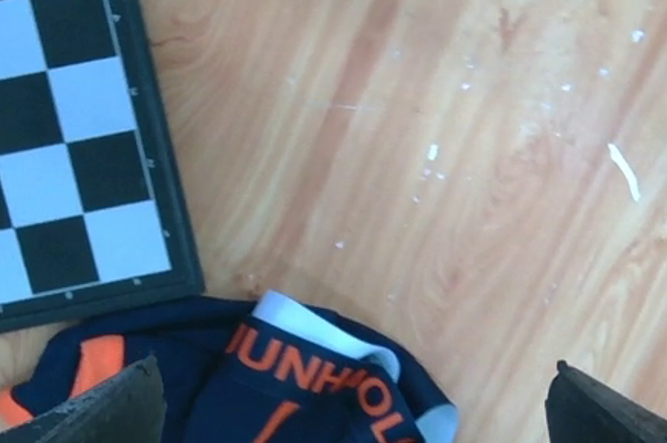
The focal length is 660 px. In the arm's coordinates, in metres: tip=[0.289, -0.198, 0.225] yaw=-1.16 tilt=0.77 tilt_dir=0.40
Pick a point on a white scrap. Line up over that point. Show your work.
White scrap: at (617, 155)
Going straight down, the gripper lands at: (351, 284)
Gap right in the picture ≈ 0.144 m
Gap up in the picture ≈ 0.073 m
Picture right, in the arm's axes = (cos(yaw), sin(yaw)) = (cos(-1.16), sin(-1.16)) = (0.399, -0.917)
Picture up, in the arm's axes = (-sin(yaw), cos(yaw)) = (0.917, 0.399)
Move = gap right × picture right + gap up × picture up = 0.144 × (0.399, -0.917) + 0.073 × (0.917, 0.399) = (0.124, -0.103) m
New position = tip + move = (0.289, -0.198) + (0.124, -0.103) = (0.413, -0.301) m
Distance to move = √(0.124² + (-0.103)²) = 0.161 m
Lined up before the move (within 0.02 m)? 0.161 ≥ 0.02, so no
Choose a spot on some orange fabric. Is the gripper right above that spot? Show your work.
Orange fabric: at (103, 349)
Going straight down, the gripper lands at: (351, 284)
Gap right in the picture ≈ -0.125 m
Gap up in the picture ≈ -0.031 m
Picture right, in the arm's axes = (cos(yaw), sin(yaw)) = (cos(-1.16), sin(-1.16)) = (0.399, -0.917)
Picture up, in the arm's axes = (-sin(yaw), cos(yaw)) = (0.917, 0.399)
Move = gap right × picture right + gap up × picture up = -0.125 × (0.399, -0.917) + (-0.031) × (0.917, 0.399) = (-0.078, 0.102) m
New position = tip + move = (0.289, -0.198) + (-0.078, 0.102) = (0.211, -0.096) m
Distance to move = √((-0.078)² + 0.102²) = 0.128 m
Lined up (within 0.02 m)? 0.128 ≥ 0.02, so no
